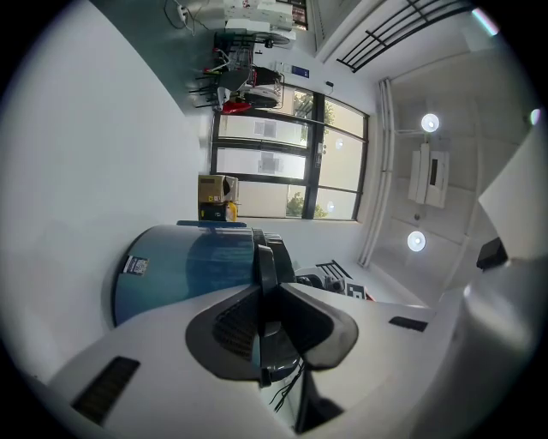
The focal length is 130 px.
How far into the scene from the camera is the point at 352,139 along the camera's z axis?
328.3 cm

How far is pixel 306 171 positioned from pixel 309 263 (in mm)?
2662

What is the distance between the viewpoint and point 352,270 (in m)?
3.623

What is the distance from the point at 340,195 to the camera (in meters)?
3.694

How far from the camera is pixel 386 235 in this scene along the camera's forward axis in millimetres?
3898

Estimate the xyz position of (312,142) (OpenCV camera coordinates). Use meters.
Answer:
(1.113, -2.084, 3.092)

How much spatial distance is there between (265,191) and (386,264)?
15.369 ft

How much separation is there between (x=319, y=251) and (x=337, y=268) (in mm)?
788

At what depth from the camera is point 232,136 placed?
273.8 centimetres

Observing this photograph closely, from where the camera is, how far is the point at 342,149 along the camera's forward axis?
331.4cm

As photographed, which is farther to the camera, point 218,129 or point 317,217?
point 317,217

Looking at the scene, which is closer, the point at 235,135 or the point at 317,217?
the point at 235,135

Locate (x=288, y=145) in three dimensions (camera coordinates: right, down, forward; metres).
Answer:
(0.422, -1.915, 3.028)

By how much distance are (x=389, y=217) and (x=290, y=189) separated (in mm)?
3861

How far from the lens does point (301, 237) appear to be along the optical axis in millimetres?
3545

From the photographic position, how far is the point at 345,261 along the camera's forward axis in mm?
4072

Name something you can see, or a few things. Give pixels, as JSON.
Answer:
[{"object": "thin black side handle", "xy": [262, 275]}]
